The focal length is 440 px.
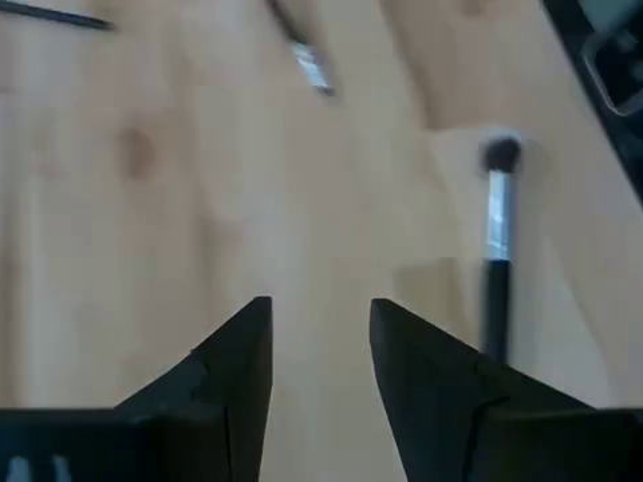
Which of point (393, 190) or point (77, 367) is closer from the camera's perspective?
point (77, 367)

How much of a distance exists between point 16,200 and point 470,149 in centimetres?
24.5

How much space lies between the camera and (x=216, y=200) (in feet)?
0.74

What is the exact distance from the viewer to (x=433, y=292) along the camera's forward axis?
21.4cm

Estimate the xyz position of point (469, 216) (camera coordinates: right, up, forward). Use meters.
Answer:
(0.075, 0.013, 0.228)

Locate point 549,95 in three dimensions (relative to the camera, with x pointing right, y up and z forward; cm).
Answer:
(12.9, 8.2, 25.5)

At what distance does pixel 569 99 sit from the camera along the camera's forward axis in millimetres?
255

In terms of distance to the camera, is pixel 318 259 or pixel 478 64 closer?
pixel 318 259

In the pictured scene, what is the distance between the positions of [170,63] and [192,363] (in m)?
0.23

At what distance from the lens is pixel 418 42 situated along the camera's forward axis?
0.27 metres

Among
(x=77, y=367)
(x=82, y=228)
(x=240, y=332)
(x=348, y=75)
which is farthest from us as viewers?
(x=348, y=75)

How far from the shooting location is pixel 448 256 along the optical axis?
0.22 meters

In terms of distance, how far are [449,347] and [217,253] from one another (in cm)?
15.5

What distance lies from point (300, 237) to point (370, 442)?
0.10 metres

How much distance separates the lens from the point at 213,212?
0.729ft

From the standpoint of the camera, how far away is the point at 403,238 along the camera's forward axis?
0.22 meters

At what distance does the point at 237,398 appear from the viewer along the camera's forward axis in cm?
6.1

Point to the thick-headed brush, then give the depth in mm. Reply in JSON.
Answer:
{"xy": [497, 255], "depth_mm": 220}
